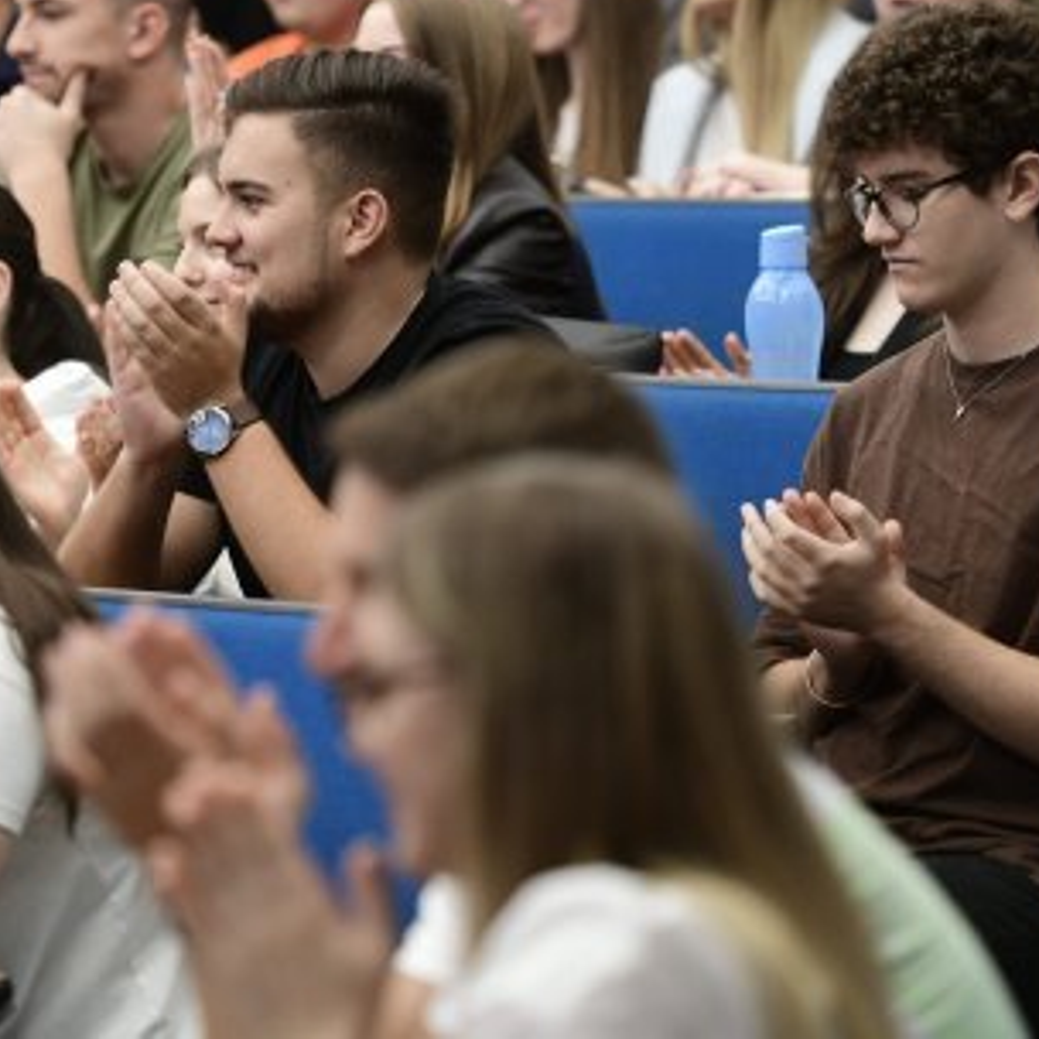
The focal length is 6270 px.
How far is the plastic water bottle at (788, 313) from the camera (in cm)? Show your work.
Edges: (787, 224), (787, 382)
True size ≈ 21.0 cm
Apparent size = 382 − 224 = 158 px
Depth = focal length × true size / apparent size = 6270 × 21.0 / 158 = 833.4 cm
